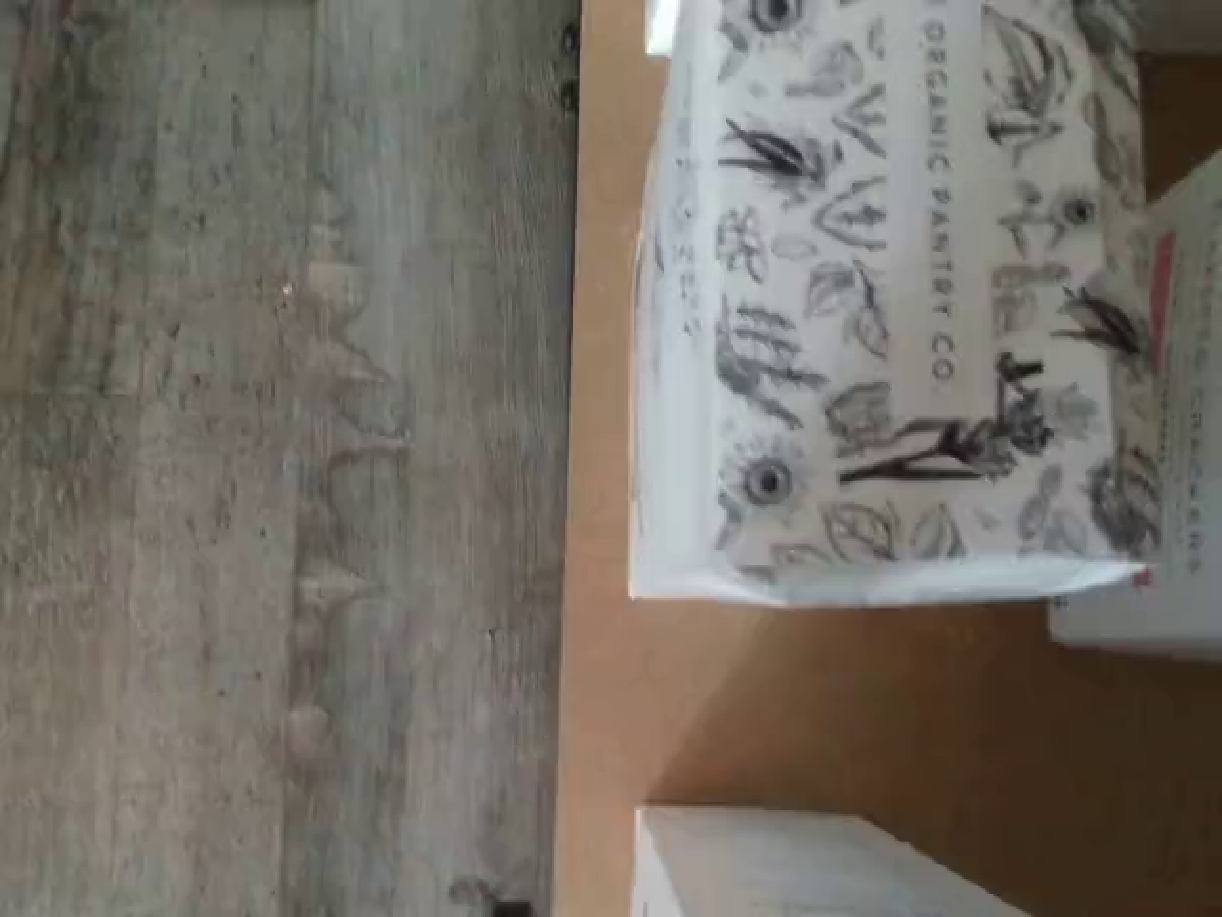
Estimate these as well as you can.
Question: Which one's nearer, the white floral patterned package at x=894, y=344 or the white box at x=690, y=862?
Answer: The white floral patterned package

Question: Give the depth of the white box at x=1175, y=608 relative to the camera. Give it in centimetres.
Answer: 27.1 cm

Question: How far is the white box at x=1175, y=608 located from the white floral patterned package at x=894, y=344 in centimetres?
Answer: 15.0 cm

